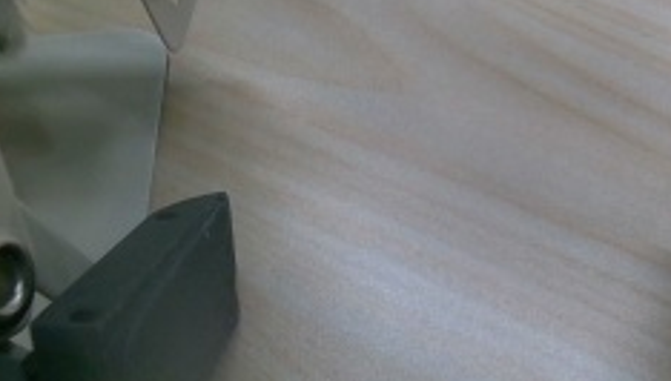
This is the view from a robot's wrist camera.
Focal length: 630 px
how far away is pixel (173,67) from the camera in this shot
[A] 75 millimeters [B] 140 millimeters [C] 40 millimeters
B

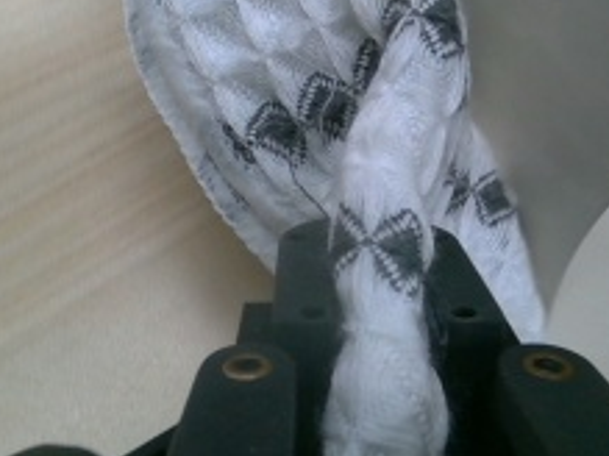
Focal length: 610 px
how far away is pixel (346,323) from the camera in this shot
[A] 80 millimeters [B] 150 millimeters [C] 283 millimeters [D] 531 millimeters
A

